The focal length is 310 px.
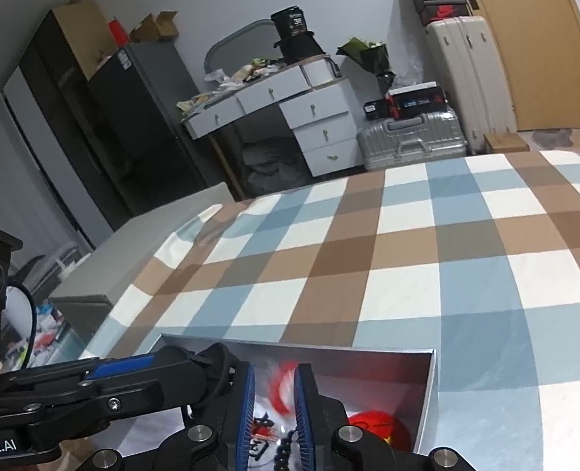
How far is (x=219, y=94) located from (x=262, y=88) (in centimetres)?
29.0

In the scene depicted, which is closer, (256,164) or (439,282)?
(439,282)

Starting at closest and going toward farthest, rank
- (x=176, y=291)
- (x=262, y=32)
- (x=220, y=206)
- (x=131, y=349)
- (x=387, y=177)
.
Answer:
(x=131, y=349), (x=176, y=291), (x=387, y=177), (x=220, y=206), (x=262, y=32)

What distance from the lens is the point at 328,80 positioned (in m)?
1.490

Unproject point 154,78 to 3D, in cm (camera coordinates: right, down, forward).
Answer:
(-83.9, -105.2, 171.1)

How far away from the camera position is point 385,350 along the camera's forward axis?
12.1 centimetres

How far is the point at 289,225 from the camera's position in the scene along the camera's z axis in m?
0.437

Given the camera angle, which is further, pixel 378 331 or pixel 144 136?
pixel 144 136

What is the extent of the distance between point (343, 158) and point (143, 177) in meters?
1.408

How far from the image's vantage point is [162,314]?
36.4cm

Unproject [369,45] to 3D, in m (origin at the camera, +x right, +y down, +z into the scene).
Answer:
(0.437, -1.063, 1.457)

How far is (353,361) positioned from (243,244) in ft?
1.078

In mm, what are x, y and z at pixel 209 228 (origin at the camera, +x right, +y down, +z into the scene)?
(-139, -15, 535)

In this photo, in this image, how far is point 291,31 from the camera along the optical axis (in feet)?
4.507

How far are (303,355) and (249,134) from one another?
2.179 m

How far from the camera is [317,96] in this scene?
4.923 ft

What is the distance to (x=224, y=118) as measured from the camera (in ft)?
5.595

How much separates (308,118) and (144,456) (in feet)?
5.473

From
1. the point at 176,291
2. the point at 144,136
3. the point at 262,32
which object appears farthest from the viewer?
the point at 144,136

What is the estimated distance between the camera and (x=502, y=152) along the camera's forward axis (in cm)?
104.0

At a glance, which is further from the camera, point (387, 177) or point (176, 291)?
point (387, 177)

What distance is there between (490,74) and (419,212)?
4.351 ft

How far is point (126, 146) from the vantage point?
1975 mm
